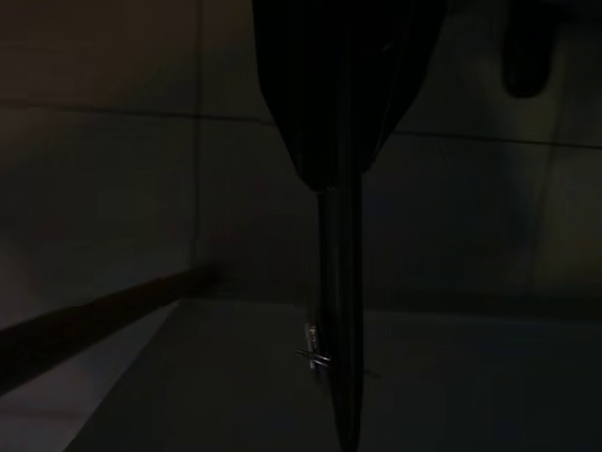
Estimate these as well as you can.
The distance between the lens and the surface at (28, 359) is 343 millimetres.
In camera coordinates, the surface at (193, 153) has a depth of 696 millimetres.
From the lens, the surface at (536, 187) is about 705 millimetres away.
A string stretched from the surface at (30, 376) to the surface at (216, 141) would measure 447 millimetres.
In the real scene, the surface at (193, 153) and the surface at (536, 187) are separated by 585 millimetres, point to point.
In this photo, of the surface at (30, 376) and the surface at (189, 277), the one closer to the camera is the surface at (30, 376).
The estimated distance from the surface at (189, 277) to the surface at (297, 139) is 574 millimetres.
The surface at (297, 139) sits 86 millimetres from the camera.
